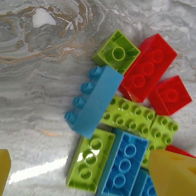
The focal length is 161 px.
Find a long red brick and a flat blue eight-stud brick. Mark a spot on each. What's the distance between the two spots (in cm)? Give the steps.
Long red brick: at (148, 67), depth ≈ 15.8 cm
Flat blue eight-stud brick: at (124, 163), depth ≈ 16.2 cm
Gap across the image ≈ 9.9 cm
Depth gap = 16.2 - 15.8 = 0.4 cm
Straight-line distance = sqrt(gap across the image^2 + depth gap^2) = sqrt(9.9^2 + 0.4^2) = 9.9 cm
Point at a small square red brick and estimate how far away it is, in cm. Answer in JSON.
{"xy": [169, 95], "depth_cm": 16.5}
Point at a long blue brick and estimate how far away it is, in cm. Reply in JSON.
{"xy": [95, 102], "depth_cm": 13.8}
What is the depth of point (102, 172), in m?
0.162
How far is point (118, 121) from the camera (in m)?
0.166
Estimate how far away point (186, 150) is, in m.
0.201
